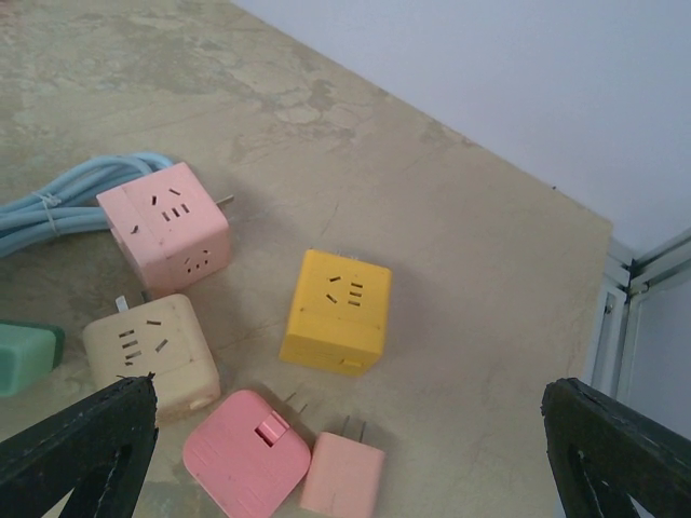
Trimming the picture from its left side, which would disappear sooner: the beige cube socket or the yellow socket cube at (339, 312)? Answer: The beige cube socket.
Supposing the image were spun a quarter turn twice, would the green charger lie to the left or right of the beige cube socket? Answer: Right.
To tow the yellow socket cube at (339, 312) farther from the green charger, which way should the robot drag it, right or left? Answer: Right.
